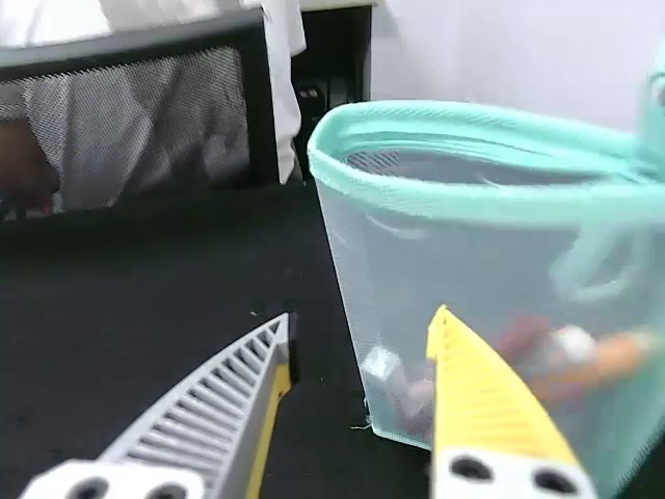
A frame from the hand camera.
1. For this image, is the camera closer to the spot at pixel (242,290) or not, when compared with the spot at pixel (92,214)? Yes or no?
yes
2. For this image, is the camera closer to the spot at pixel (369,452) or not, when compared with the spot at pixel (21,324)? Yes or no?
yes
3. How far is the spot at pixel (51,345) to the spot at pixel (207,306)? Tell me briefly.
Close to 4.4 inches.
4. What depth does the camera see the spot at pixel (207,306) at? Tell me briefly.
Somewhere near 14.4 inches.
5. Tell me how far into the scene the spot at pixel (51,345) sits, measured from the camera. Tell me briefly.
The depth is 13.5 inches.
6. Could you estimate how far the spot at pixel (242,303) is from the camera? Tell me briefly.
The camera is 14.4 inches from the spot at pixel (242,303).
